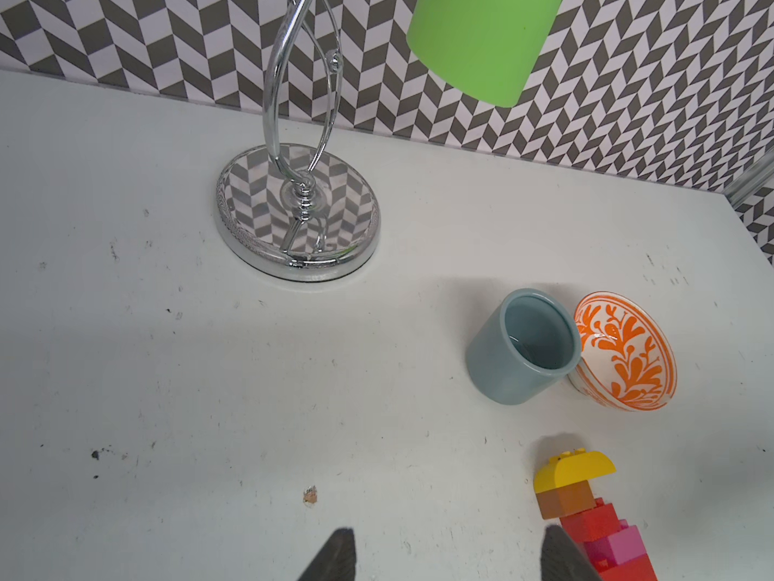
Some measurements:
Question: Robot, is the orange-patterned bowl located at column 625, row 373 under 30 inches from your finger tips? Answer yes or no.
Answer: Yes.

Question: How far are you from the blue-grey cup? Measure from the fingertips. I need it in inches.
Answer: 8 inches.

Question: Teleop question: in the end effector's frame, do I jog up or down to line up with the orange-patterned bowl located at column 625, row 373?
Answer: Down.

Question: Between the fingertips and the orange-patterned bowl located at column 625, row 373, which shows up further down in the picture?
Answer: The fingertips.

